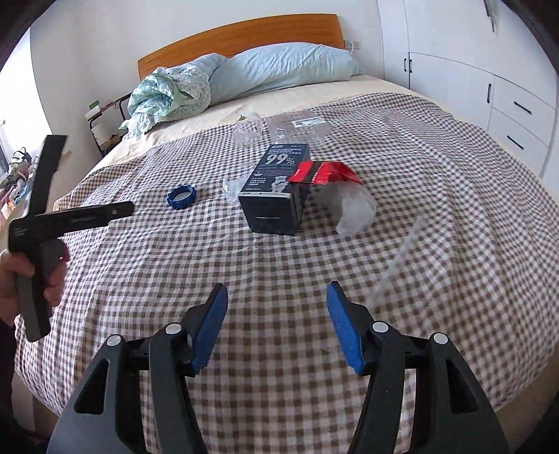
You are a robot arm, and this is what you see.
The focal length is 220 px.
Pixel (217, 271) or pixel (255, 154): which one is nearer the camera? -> Pixel (217, 271).
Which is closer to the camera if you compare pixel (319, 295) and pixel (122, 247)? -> Pixel (319, 295).
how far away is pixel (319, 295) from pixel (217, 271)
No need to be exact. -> Approx. 11 centimetres.
